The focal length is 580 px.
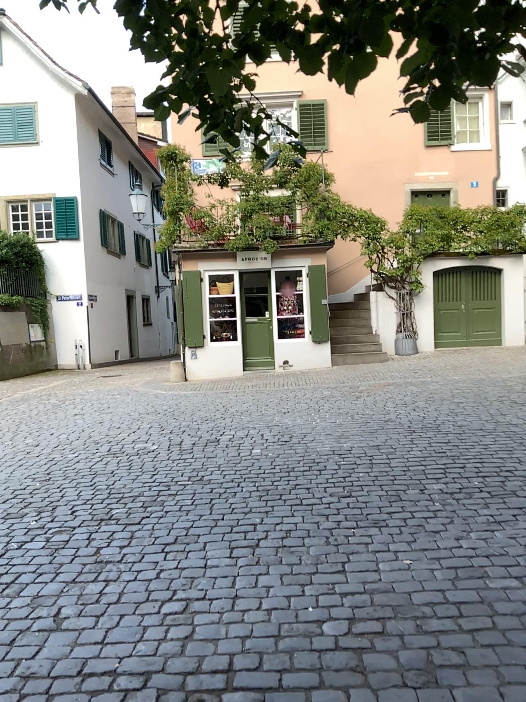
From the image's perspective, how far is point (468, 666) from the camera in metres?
2.41

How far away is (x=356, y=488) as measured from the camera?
469cm

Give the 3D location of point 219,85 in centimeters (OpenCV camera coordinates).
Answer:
(-17, -101, 223)

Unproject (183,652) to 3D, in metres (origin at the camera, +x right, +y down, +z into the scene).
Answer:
(-0.36, 1.36, 2.61)

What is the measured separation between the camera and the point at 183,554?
3.66 meters

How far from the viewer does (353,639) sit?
265cm

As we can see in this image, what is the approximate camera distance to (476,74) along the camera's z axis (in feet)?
7.82

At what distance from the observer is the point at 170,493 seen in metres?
4.89

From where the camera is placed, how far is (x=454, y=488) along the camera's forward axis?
4.49 meters

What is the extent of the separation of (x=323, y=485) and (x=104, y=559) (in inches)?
75.0

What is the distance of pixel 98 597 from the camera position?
3.15 meters

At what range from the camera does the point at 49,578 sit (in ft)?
11.2

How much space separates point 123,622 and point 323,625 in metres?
0.99

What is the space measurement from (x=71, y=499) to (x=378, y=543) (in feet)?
8.66

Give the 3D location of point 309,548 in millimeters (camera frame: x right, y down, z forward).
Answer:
(284, 1244, 3633)
